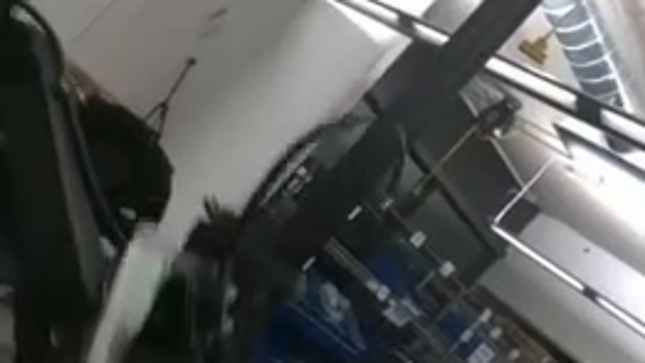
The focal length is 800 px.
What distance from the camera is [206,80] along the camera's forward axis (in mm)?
5116

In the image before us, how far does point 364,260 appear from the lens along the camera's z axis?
5.601 metres

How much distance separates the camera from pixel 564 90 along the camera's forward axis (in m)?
3.248

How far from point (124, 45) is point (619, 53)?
9.338ft

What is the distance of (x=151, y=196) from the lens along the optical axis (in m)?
2.768

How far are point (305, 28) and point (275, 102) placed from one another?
0.500m

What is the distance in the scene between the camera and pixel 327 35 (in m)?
5.226

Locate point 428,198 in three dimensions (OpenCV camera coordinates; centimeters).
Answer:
(78.0, 13.6, 594.6)

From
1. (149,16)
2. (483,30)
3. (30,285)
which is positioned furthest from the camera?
(149,16)

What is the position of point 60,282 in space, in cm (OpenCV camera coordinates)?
(-15.4, 6.0, 46.4)

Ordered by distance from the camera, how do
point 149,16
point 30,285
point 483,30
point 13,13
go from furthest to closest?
point 149,16 > point 483,30 > point 13,13 > point 30,285

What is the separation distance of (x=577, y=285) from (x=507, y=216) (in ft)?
2.388

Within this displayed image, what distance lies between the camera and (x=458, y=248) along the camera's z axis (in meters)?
6.034

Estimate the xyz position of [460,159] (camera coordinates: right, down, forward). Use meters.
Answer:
(1.028, -0.156, 6.040)

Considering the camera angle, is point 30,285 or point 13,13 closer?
point 30,285

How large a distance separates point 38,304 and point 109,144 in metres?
2.373

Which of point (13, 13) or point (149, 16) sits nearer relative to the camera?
point (13, 13)

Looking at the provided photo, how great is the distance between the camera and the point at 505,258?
19.578 feet

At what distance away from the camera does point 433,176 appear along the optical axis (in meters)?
6.011

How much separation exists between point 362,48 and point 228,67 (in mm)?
874

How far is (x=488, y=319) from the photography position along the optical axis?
19.537 feet

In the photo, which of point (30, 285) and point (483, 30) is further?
point (483, 30)

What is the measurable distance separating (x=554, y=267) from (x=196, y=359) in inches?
225.09
